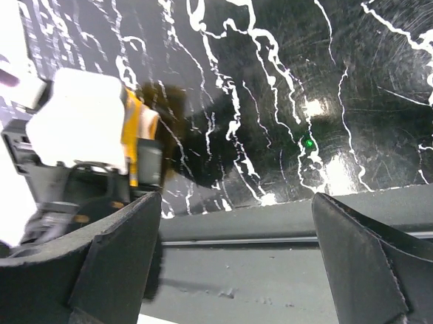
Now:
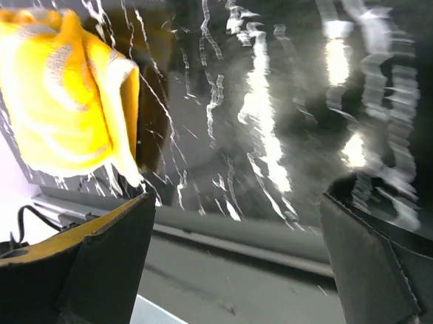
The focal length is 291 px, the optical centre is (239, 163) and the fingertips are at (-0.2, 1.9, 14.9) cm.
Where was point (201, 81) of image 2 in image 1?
[201, 118]
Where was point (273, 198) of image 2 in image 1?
[252, 188]
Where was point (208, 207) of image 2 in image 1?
[209, 208]
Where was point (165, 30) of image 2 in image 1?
[179, 90]
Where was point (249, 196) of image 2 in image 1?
[237, 191]
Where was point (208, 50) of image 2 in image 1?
[205, 99]
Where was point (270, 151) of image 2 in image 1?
[247, 156]
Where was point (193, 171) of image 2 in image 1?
[198, 182]
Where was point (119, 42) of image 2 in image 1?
[146, 101]
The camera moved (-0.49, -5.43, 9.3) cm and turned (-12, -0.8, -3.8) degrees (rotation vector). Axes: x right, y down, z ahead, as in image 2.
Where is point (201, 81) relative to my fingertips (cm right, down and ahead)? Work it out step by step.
Same point in image 1: (201, 118)
Lens distortion: small
Corrected for the turn = (201, 118) rotated by (12, 0.8, 3.8) degrees = (208, 50)
Shift in y = 50 - 81 = -31 px
Pixels from centre = 50 - 163 = -113 px
Depth = (focal length * move down - pixels from centre * move ahead) / shift = (291 * (-5.43) - (-113) * 9.3) / (-31) = (-1580.13 - (-1050.9)) / (-31) = -529.23 / (-31) = 17.1 cm
Right of the camera = (x - centre x) * depth / focal length = (201 - 239) * 17.1 / 291 = -2.2 cm
Down from the camera = (y - centre y) * depth / focal length = (81 - 163) * 17.1 / 291 = -4.8 cm
Offset = (right, down, depth) - fingertips = (-2.2, -4.8, 17.1) - (-0.2, 1.9, 14.9) = (-2.0, -6.7, 2.2) cm
Is that point where the fingertips would close? no
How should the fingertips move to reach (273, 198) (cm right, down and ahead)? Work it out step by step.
Same point in image 1: (252, 188)
Lens distortion: small
Corrected for the turn = (252, 188) rotated by (12, 0.8, 3.8) degrees = (256, 128)
Shift in y = 128 - 198 = -70 px
Pixels from centre = 128 - 163 = -35 px
Depth = (focal length * move down - pixels from centre * move ahead) / shift = (291 * (-5.43) - (-35) * 9.3) / (-70) = (-1580.13 - (-325.5)) / (-70) = -1254.63 / (-70) = 17.9 cm
Right of the camera = (x - centre x) * depth / focal length = (273 - 239) * 17.9 / 291 = 2.1 cm
Down from the camera = (y - centre y) * depth / focal length = (198 - 163) * 17.9 / 291 = 2.2 cm
Offset = (right, down, depth) - fingertips = (2.1, 2.2, 17.9) - (-0.2, 1.9, 14.9) = (2.3, 0.3, 3.0) cm
Is that point where the fingertips would close? no
